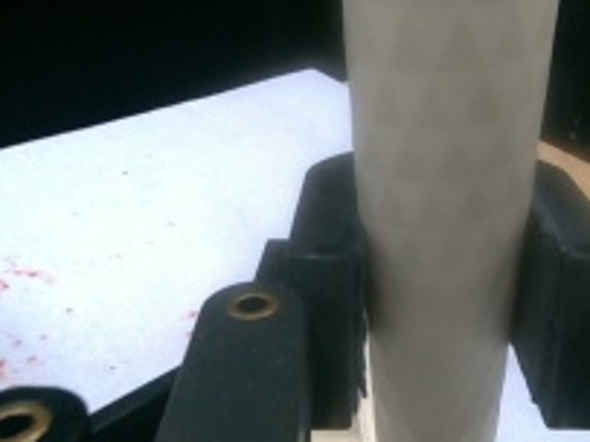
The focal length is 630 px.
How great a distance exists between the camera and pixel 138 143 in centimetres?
42.0

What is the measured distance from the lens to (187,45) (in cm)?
124.5

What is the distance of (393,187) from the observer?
7.6 centimetres

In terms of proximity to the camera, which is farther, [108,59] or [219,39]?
[219,39]

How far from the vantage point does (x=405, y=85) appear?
68mm

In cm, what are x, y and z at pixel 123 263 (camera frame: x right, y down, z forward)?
(-8.2, 2.0, 32.4)

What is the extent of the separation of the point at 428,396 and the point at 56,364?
0.695 ft

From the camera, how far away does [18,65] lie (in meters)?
1.023

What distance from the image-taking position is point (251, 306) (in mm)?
75

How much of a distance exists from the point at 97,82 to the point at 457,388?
1.143 metres

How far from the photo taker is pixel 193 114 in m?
0.455

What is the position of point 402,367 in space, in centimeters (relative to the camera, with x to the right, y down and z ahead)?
(1.6, 2.2, 9.4)

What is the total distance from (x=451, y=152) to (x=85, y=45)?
3.683 feet

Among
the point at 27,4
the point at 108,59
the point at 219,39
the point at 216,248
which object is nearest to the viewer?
the point at 216,248

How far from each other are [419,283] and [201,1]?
1.233 m

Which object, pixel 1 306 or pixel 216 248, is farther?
pixel 216 248

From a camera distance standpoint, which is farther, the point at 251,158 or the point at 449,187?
the point at 251,158

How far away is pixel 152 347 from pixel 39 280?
0.236 ft

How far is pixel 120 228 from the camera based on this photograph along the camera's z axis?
13.60 inches

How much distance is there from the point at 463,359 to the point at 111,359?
21.1cm

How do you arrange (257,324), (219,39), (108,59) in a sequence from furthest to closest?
(219,39)
(108,59)
(257,324)

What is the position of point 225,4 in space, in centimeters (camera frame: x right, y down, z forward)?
(-13.5, -43.2, 126.4)

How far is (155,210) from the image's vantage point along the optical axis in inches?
14.14
